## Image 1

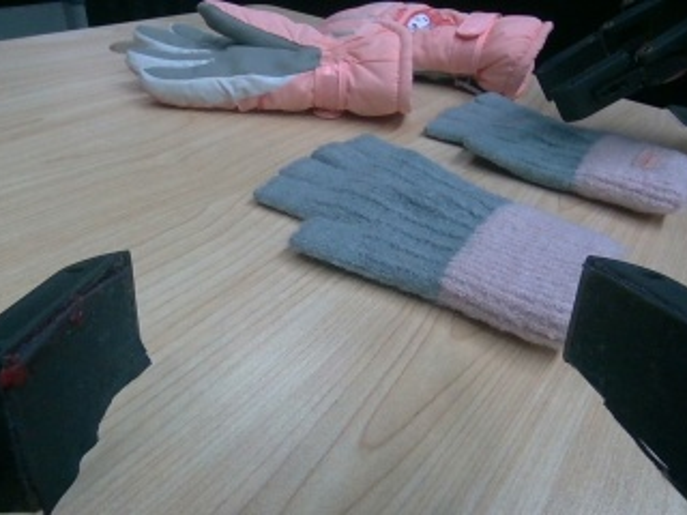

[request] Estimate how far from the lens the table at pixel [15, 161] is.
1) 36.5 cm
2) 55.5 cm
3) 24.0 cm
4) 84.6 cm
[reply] 3
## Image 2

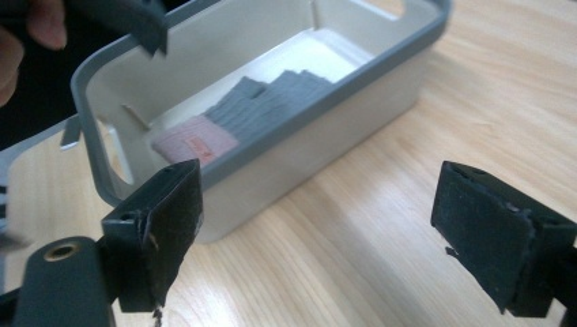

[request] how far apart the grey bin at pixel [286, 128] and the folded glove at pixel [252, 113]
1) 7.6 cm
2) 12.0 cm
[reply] 2
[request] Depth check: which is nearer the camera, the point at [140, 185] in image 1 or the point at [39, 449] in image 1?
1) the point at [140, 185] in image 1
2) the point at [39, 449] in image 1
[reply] 2
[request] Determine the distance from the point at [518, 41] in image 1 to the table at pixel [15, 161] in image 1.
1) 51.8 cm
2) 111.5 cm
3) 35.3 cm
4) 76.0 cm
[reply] 3
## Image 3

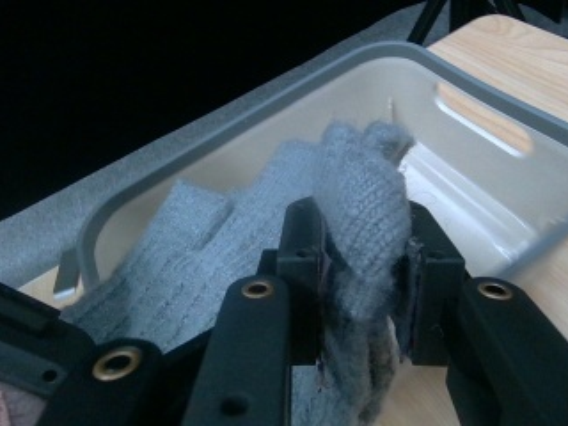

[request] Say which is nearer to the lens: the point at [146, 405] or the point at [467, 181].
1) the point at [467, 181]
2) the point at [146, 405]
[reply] 2
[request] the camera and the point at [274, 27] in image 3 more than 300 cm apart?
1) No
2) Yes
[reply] 1
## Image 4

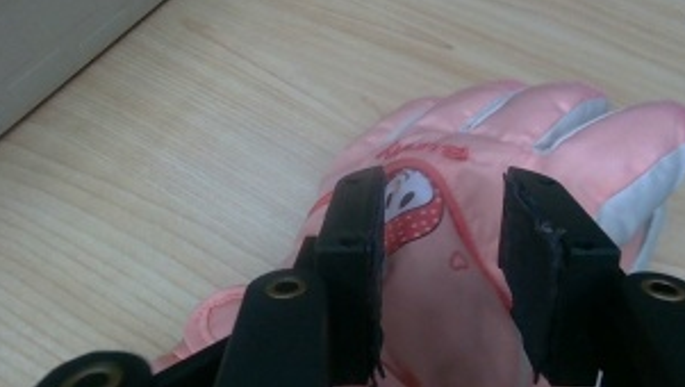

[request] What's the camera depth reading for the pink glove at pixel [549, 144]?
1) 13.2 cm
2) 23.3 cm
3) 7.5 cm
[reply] 1
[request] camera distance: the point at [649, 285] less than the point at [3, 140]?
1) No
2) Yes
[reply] 2
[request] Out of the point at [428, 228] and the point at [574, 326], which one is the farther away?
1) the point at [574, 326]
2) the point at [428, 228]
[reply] 2
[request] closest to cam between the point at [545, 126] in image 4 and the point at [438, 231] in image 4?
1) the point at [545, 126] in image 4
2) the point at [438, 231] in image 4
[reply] 2
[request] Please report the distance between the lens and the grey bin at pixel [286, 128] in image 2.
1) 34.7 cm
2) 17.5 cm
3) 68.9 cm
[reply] 2
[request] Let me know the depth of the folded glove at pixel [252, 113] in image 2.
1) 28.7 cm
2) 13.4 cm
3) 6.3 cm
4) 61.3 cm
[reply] 1
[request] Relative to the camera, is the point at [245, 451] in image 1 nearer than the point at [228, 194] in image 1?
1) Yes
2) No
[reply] 1
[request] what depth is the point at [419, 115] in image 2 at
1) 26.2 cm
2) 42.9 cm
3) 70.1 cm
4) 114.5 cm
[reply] 1
